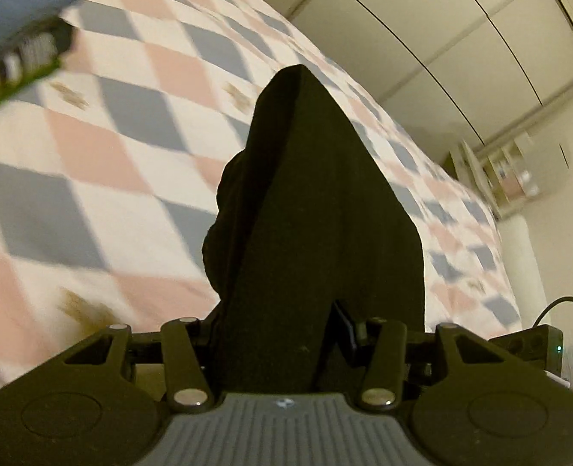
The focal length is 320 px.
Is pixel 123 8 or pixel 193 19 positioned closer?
pixel 123 8

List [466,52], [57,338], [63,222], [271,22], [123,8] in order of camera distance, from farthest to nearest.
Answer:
[466,52] → [271,22] → [123,8] → [63,222] → [57,338]

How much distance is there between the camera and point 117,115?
1.507 ft

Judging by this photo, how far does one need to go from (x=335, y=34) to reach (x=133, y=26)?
1743 mm

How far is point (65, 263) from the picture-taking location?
1.026 ft

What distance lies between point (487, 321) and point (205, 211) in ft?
2.986

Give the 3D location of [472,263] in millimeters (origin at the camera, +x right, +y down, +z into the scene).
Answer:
(681, 114, 1019)

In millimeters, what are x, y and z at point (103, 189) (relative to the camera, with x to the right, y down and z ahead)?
(-257, -60, 390)

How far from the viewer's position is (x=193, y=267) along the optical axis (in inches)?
17.34

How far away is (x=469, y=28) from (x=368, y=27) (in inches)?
28.34

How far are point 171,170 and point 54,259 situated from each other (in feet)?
0.821

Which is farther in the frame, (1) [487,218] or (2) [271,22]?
(1) [487,218]

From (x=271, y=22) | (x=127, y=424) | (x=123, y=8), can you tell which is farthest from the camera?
(x=271, y=22)

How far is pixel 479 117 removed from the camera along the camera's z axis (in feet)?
6.737

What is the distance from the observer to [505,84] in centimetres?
175.8

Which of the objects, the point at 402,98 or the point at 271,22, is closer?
the point at 271,22

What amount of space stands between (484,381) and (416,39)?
232.0 centimetres

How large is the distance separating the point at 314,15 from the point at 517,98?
1.646 m

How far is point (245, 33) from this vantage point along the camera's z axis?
83.2cm

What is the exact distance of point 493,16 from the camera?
4.619ft

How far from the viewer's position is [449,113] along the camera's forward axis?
83.04 inches

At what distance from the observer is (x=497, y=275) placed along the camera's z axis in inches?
40.63

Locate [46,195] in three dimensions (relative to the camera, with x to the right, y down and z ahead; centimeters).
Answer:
(-31.1, -4.7, 32.3)
